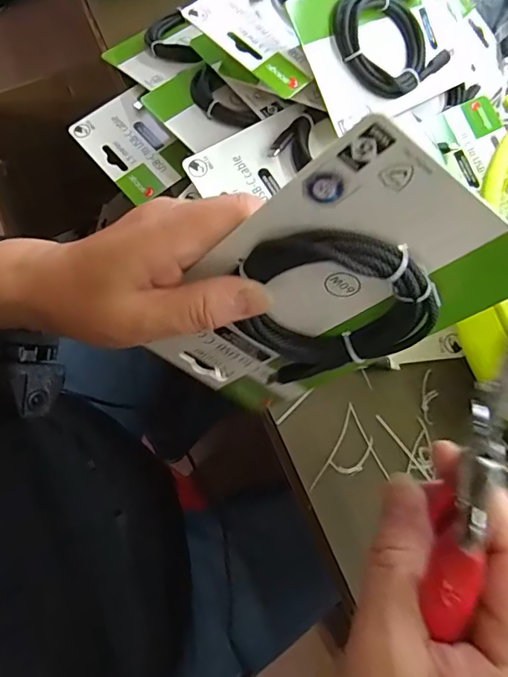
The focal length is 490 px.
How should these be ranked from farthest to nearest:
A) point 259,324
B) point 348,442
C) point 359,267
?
point 348,442 → point 259,324 → point 359,267

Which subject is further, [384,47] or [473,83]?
[473,83]

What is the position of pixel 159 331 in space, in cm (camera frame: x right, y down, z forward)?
(-4.0, -0.4, 20.5)

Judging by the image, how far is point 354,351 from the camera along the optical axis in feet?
0.76

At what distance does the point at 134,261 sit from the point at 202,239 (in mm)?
29

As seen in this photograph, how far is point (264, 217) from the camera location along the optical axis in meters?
0.18

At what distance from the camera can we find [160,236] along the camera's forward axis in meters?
0.19

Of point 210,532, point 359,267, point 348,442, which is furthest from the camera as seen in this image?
point 210,532

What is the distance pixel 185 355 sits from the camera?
0.910ft

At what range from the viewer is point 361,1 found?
327mm

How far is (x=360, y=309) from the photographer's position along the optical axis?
8.68 inches

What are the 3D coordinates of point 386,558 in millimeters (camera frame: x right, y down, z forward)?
(46, 76, 188)

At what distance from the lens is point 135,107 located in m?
0.40

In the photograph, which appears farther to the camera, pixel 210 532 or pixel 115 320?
pixel 210 532

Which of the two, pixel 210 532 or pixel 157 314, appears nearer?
pixel 157 314

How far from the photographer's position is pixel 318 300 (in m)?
0.22

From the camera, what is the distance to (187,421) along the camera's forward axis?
2.886 feet

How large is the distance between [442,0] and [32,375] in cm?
41.6

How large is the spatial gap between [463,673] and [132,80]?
433mm

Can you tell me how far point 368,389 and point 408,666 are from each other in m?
0.19

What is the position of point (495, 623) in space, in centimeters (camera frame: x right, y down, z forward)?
(7.4, 8.7, 17.1)

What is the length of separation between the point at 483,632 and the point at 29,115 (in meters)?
0.89

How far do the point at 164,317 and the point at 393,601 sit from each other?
0.13 metres
